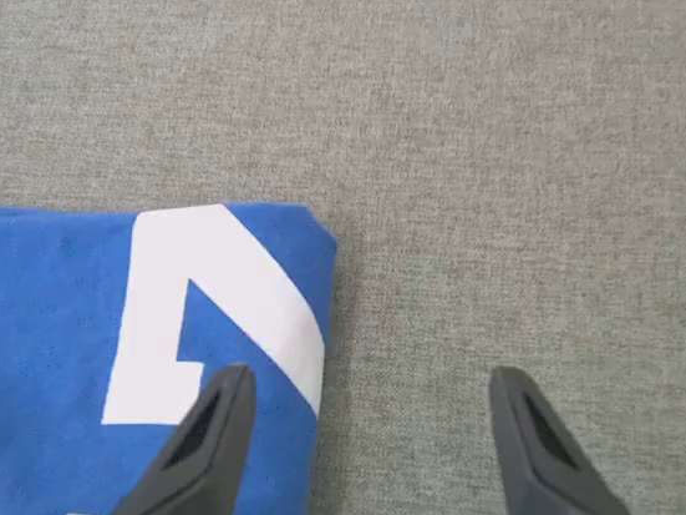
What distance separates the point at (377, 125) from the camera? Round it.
That's 20 cm.
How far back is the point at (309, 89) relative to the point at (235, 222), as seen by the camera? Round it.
Around 4 cm deeper.
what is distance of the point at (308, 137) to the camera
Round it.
Looks like 20 cm.
